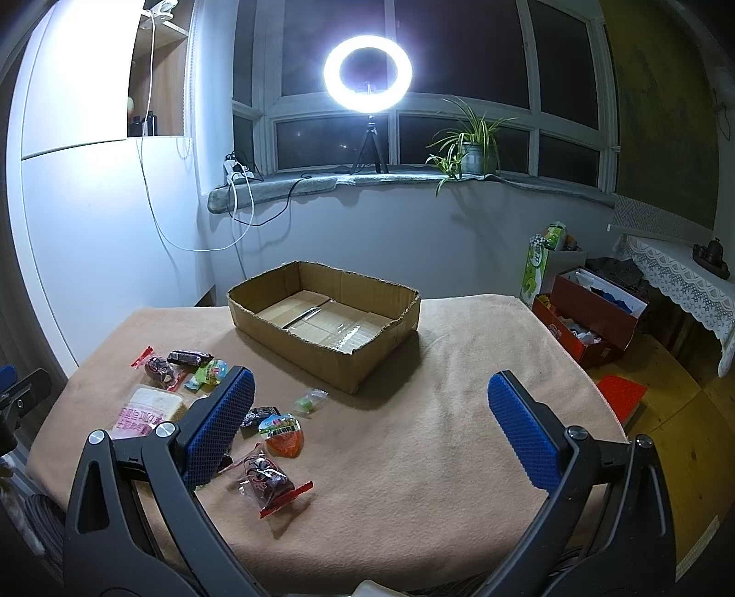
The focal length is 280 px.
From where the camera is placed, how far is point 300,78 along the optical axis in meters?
1.205

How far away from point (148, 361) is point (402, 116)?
1.557 meters

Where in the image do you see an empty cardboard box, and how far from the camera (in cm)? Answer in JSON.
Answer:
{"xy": [321, 321], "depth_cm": 44.0}

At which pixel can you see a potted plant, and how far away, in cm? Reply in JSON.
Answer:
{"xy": [472, 143], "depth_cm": 70.3}

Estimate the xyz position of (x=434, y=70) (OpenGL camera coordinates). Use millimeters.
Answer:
(363, 1220, -1202)

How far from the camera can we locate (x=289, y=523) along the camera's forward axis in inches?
6.44

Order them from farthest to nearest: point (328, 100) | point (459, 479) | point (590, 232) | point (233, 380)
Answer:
point (328, 100), point (590, 232), point (459, 479), point (233, 380)

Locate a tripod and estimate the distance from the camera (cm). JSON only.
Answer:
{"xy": [371, 137], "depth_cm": 79.3}

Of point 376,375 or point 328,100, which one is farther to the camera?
point 328,100

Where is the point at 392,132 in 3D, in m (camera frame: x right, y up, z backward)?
(0.122, 0.856, -1.379)

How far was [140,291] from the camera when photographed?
0.512 metres

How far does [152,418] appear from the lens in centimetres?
20.4

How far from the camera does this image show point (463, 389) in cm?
30.6

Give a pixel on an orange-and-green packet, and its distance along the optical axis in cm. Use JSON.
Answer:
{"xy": [282, 434], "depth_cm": 23.5}

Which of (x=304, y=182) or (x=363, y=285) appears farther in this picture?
(x=304, y=182)

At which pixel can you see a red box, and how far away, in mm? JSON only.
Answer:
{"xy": [593, 321], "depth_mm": 617}

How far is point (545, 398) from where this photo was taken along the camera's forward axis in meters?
0.270

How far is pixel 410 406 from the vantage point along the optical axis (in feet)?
0.946

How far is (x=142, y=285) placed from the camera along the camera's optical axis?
1.703 feet

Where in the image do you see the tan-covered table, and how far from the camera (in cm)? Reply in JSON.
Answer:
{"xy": [437, 436], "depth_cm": 24.8}

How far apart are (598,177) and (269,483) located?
7.723 ft

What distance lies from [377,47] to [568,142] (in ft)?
4.911

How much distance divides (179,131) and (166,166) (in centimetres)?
17.9
